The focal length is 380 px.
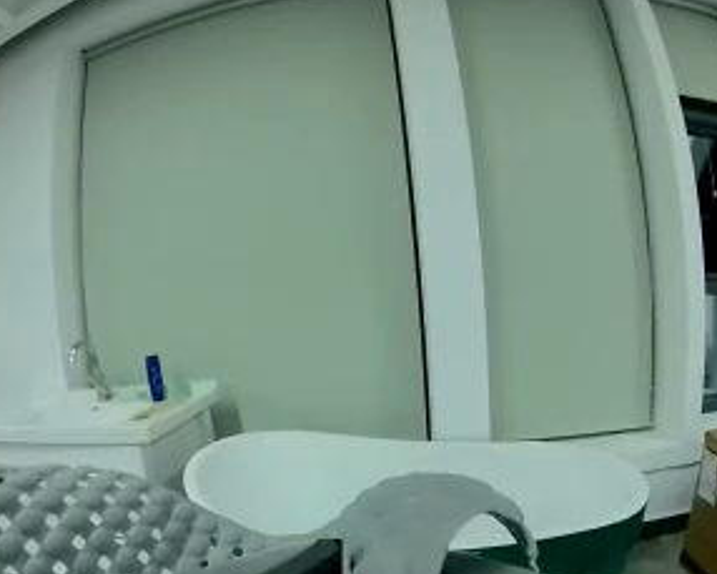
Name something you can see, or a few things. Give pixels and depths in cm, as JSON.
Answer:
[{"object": "bathtub", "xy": [299, 477], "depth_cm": 106.0}]

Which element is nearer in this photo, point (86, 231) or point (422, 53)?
point (422, 53)

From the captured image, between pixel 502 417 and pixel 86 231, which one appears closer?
pixel 502 417

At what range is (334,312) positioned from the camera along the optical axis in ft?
4.523

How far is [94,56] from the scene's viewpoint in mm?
1542

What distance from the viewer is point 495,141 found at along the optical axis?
4.352 ft

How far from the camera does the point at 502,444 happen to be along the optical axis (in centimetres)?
108.0

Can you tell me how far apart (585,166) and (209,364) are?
1.607 m

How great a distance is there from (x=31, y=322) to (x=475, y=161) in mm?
1844

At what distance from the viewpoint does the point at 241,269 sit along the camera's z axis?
1412 mm

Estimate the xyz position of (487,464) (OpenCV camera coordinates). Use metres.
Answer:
(0.411, 0.550, 1.065)

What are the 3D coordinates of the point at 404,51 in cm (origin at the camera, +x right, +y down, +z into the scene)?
(15.7, -83.9, 127.6)

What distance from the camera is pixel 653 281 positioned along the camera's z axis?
123.1cm

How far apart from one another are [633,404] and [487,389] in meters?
0.646

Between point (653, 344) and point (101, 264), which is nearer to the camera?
point (653, 344)

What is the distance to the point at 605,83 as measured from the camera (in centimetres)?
129.7

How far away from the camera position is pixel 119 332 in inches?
56.49

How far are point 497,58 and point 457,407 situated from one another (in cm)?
130.4
